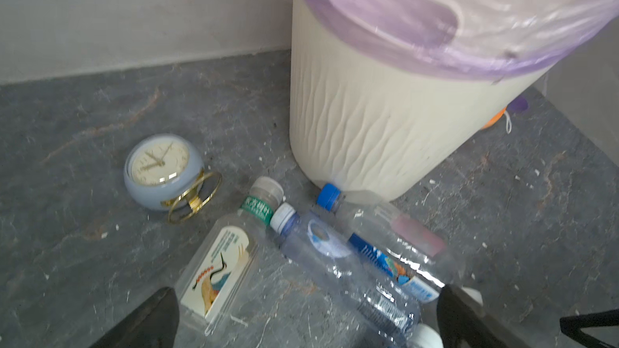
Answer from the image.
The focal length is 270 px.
Operator: The pale blue-grey round alarm clock would fall on which page of a book spread, left or right, if the image is printed as-is?
Robot: Left
Operator: If the blue-capped bottle at (x=410, y=253) should be pushed away from the pale blue-grey round alarm clock, do the fingers go on its left or right side in the camera image?
Robot: Left
Operator: If the blue-labelled bottle at (x=313, y=245) and the blue-capped bottle at (x=410, y=253) were swept rightward together in the camera's view, which of the blue-labelled bottle at (x=313, y=245) or the blue-capped bottle at (x=410, y=253) would be at the back, liable to be bumped from behind?
Robot: The blue-labelled bottle
